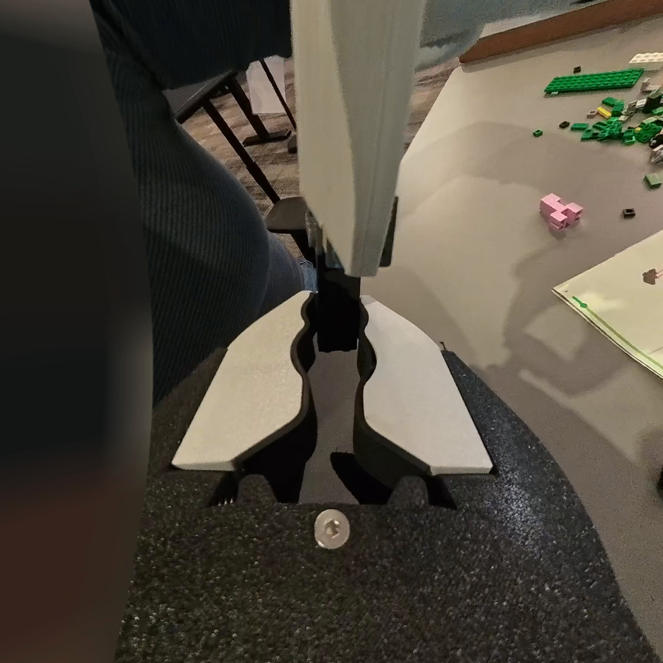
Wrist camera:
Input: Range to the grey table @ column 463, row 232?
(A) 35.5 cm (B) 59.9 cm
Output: A
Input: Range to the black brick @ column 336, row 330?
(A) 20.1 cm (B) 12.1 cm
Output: B
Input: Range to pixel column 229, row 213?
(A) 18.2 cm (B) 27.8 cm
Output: B
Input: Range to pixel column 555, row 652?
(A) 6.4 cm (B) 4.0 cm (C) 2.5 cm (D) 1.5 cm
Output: B
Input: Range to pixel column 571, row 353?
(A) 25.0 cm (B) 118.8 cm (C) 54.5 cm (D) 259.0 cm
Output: A
